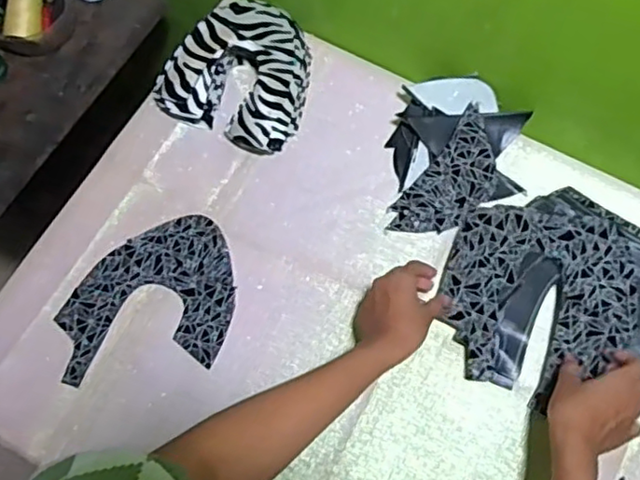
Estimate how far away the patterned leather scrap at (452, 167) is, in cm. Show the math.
Opposite edges: (481, 115), (390, 231)
Actual span ≈ 17.2 cm
Apparent span = √((481 − 390)² + (231 − 115)²) = 147 px
Focal length ≈ 640 px
Depth = focal length × actual span ÷ apparent span = 640 × 17.2 ÷ 147 = 74.9 cm
